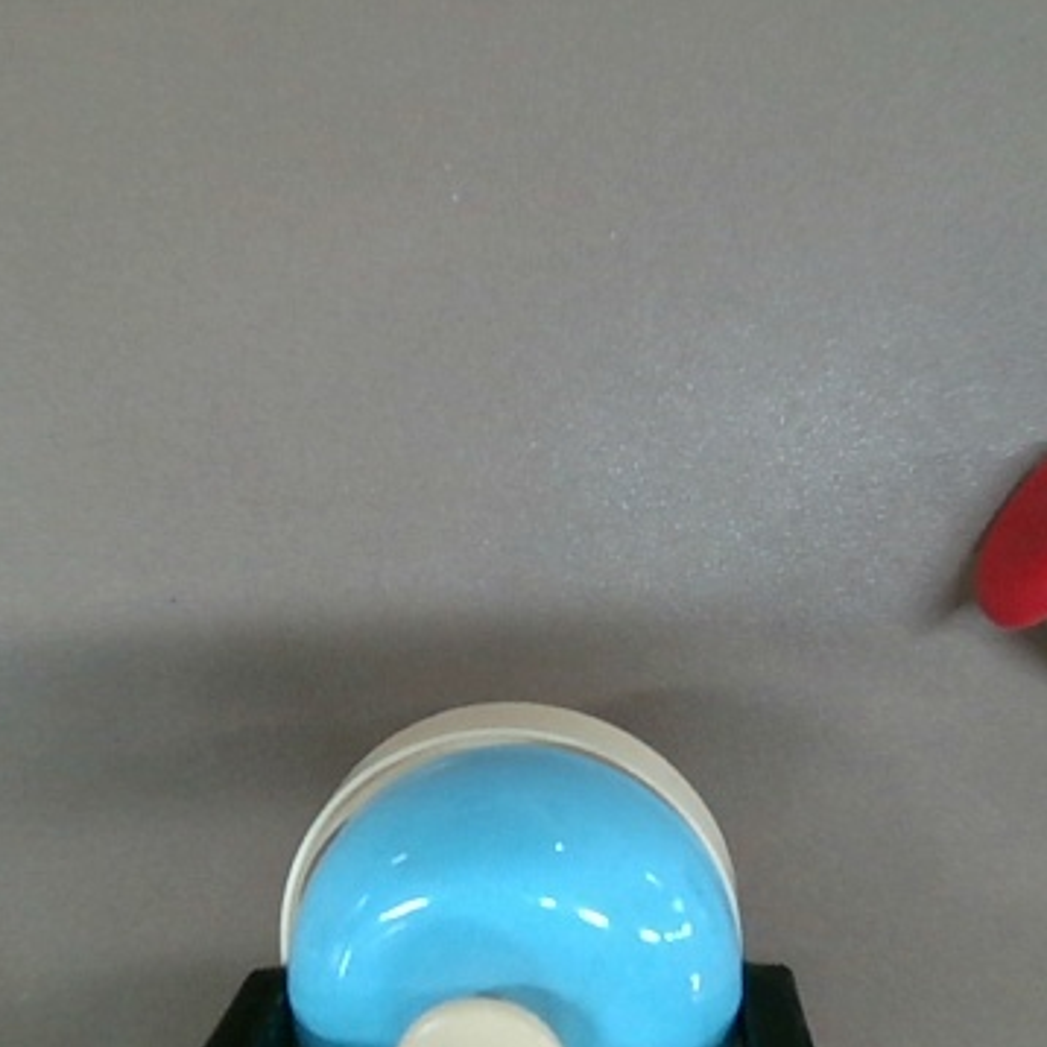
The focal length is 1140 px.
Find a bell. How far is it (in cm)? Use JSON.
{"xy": [516, 928], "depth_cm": 12.2}
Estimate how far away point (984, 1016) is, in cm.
18.7
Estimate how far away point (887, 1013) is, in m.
0.187
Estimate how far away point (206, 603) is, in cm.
18.6
